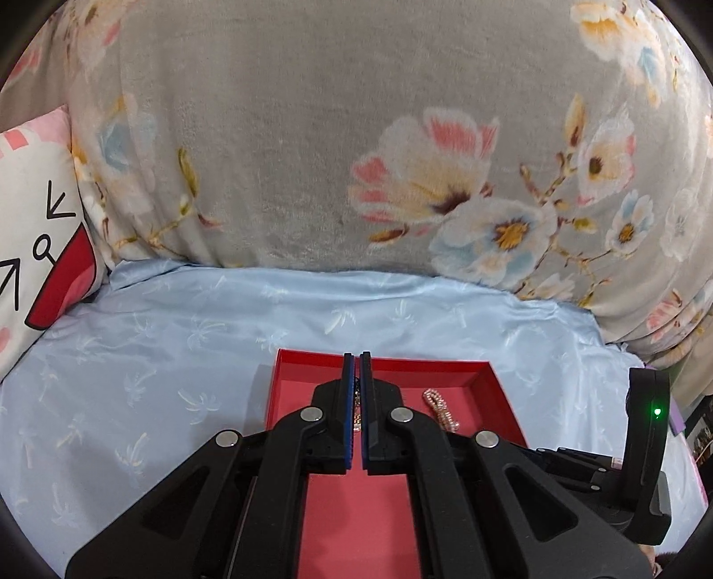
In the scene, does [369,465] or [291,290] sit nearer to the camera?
[369,465]

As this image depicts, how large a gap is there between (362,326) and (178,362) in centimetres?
22.8

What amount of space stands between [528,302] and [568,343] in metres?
0.127

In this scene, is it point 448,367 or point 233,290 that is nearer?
point 448,367

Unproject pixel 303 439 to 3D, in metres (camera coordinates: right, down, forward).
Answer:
(-0.015, 0.042, 0.067)

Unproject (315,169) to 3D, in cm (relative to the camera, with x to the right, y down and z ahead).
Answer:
(-5.1, -14.5, 30.9)

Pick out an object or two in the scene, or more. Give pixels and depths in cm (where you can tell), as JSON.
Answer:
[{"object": "grey floral blanket", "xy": [311, 156], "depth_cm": 29.6}, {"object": "green light", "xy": [656, 411]}, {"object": "pink cartoon pillow", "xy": [35, 214]}, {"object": "thin gold chain", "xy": [356, 411]}]

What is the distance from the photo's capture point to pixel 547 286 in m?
0.468

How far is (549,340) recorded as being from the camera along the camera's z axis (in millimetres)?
388

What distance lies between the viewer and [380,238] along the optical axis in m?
0.386

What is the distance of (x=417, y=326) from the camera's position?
0.358 meters

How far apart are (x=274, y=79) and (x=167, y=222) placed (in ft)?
0.845

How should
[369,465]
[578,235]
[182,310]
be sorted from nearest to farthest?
[369,465], [182,310], [578,235]

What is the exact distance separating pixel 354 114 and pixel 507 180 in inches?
8.74

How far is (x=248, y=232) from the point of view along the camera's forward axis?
0.362 meters

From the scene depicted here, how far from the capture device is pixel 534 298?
494mm

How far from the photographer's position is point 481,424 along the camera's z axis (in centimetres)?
27.0

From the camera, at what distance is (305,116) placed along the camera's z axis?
260mm
